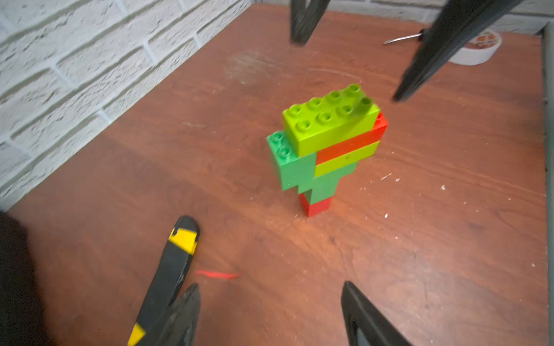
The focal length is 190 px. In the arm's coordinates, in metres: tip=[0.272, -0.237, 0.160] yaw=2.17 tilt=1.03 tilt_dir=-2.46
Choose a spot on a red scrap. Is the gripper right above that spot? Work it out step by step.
Red scrap: pixel (217, 274)
Spot straight below the gripper: (291, 299)
Offset right in the image ≈ -0.091 m
Offset up in the image ≈ 0.026 m
Image right, in the arm's axes = (cos(yaw), sin(yaw)) = (cos(2.17), sin(2.17)) = (-0.564, 0.826)
Image up, in the arm's axes = (-sin(yaw), cos(yaw)) = (-0.826, -0.564)
Move = offset right × image right + offset up × image up = -0.091 × (-0.564, 0.826) + 0.026 × (-0.826, -0.564) = (0.030, -0.090) m
Target = tip + move = (0.272, -0.237) + (0.030, -0.090) = (0.302, -0.327) m
Length of the move = √(0.030² + (-0.090)²) = 0.095 m
Lined up (within 0.02 m)? 0.095 ≥ 0.02, so no
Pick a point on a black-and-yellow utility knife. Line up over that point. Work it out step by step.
Black-and-yellow utility knife: pixel (177, 269)
Spot straight below the gripper: (291, 299)
Offset right in the image ≈ -0.137 m
Offset up in the image ≈ 0.030 m
Image right, in the arm's axes = (cos(yaw), sin(yaw)) = (cos(2.17), sin(2.17)) = (-0.564, 0.826)
Image up, in the arm's axes = (-sin(yaw), cos(yaw)) = (-0.826, -0.564)
Move = offset right × image right + offset up × image up = -0.137 × (-0.564, 0.826) + 0.030 × (-0.826, -0.564) = (0.052, -0.130) m
Target = tip + move = (0.272, -0.237) + (0.052, -0.130) = (0.324, -0.367) m
Length of the move = √(0.052² + (-0.130)²) = 0.140 m
Lined up already (within 0.02 m)? 0.140 ≥ 0.02, so no
